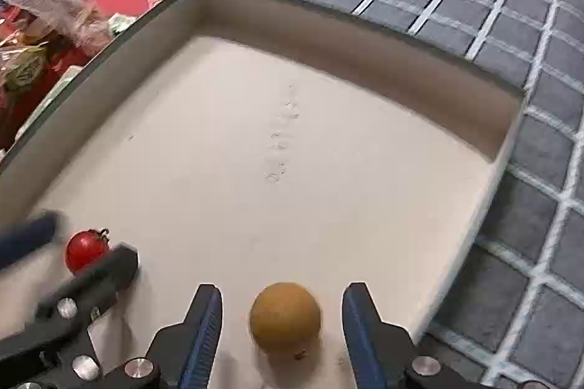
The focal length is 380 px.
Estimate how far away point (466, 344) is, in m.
0.127
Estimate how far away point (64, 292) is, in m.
0.115
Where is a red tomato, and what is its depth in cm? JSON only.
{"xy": [87, 245], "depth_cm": 14.7}
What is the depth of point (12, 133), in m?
0.442
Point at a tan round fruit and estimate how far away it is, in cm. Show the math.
Location: (283, 320)
Opposite edges: (249, 314), (321, 321)
Span in pixels = √((321 - 249)² + (321 - 314)²) = 72 px
True span ≈ 2.4 cm
Depth = focal length · true span / span in pixels = 380 · 2.4 / 72 = 12.7 cm
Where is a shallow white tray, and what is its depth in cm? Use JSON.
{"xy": [256, 138], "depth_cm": 18.2}
